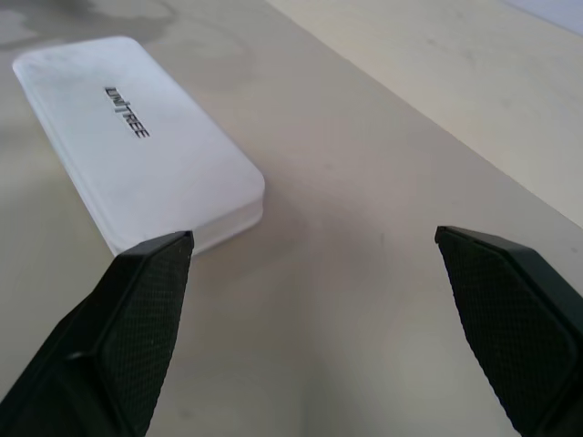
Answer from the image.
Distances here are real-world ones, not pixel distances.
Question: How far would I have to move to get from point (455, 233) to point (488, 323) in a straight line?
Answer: Roughly 2.6 cm in a straight line.

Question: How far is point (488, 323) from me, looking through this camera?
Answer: Estimated at 7.7 cm.

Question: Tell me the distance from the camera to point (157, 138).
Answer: Estimated at 20.6 cm.

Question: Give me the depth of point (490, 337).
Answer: 7.6 cm or so.

